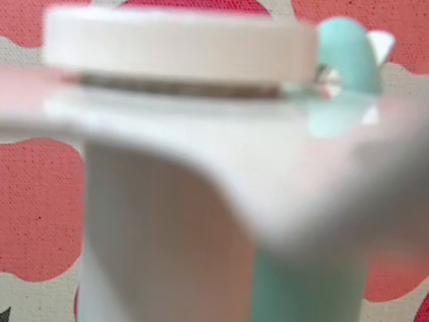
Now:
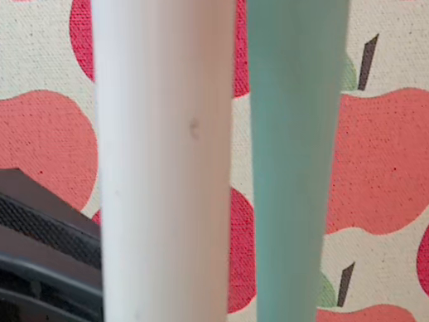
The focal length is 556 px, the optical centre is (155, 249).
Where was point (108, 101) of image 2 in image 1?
moved
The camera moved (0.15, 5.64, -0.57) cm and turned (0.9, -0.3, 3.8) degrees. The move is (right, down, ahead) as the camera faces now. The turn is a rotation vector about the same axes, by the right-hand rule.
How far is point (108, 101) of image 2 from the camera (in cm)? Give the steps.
Match in image 1: it moved, so can't triangulate
Estimated depth: about 5.4 cm
